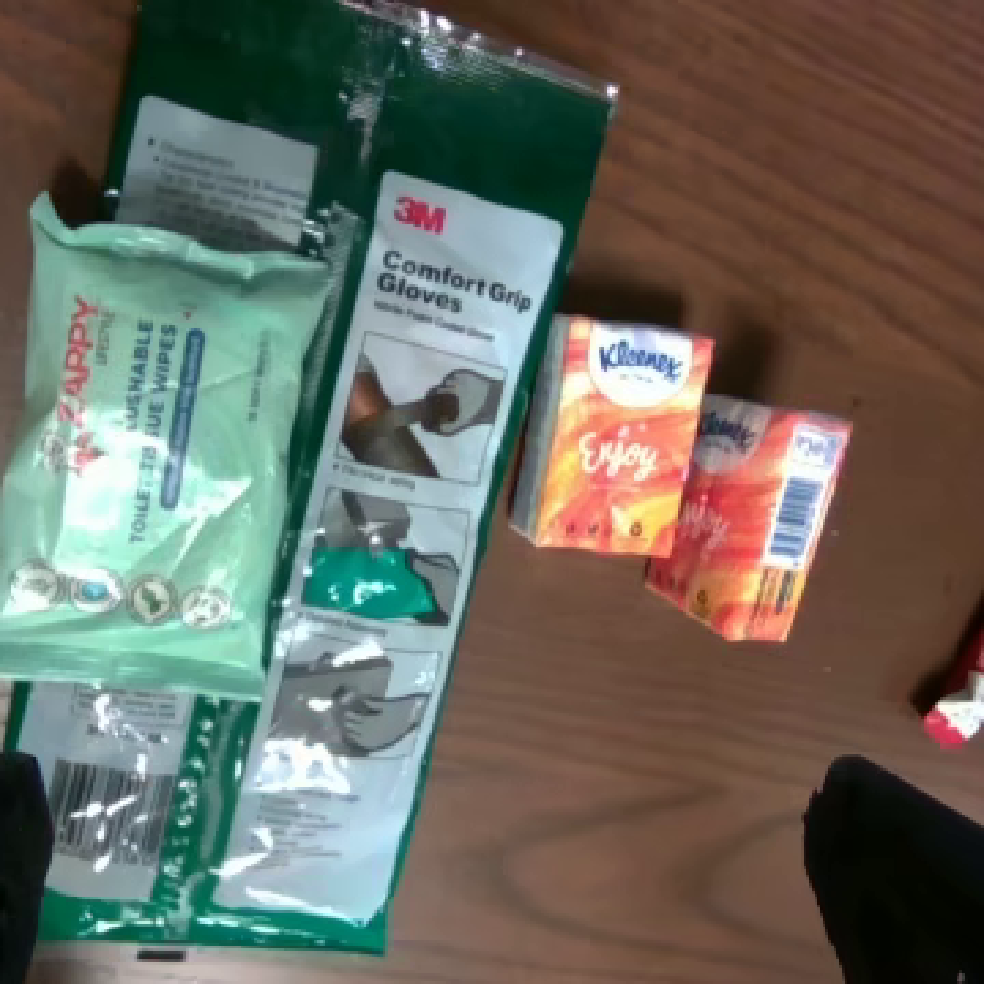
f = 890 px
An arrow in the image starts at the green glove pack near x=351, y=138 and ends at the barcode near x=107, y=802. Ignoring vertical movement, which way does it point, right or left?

left

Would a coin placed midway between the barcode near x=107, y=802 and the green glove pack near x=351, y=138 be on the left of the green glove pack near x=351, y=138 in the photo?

yes

